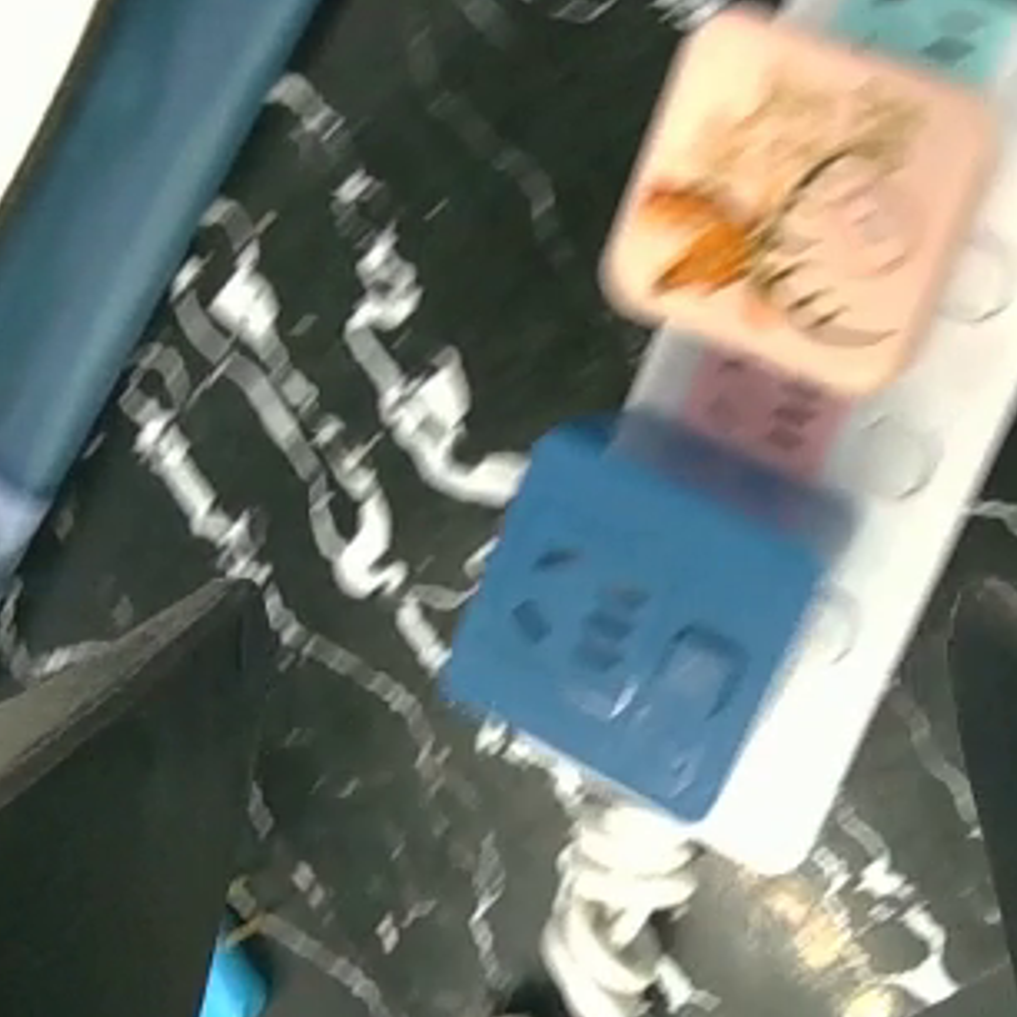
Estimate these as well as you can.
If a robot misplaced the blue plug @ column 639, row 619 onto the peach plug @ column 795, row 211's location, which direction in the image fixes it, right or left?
Left
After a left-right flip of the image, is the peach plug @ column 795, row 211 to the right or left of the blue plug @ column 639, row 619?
Left
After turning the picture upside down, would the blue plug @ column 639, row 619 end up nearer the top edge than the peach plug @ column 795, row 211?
Yes
